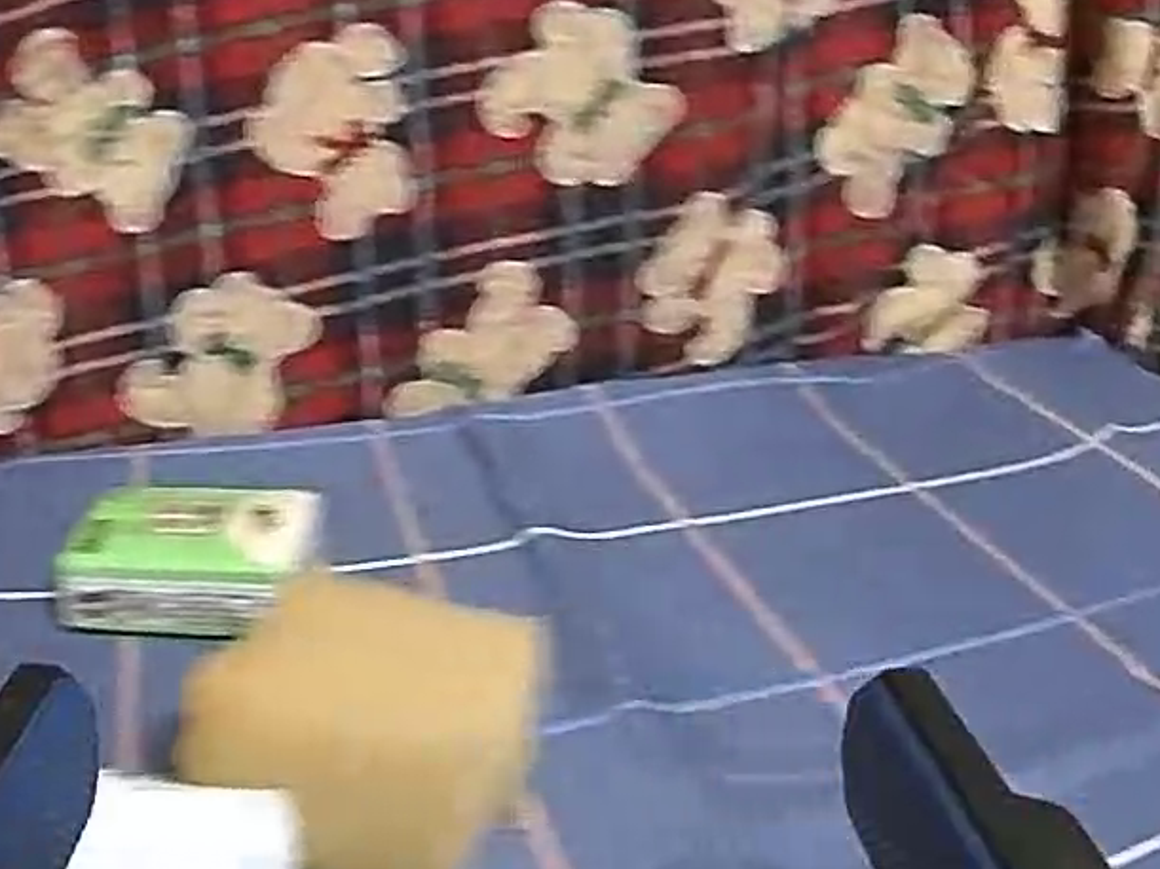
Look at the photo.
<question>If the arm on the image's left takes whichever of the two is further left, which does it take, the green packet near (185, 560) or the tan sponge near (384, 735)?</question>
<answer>the green packet</answer>
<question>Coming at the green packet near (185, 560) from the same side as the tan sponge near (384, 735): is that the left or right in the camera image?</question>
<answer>right</answer>
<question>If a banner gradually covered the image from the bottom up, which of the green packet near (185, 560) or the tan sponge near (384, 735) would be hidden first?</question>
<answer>the tan sponge</answer>
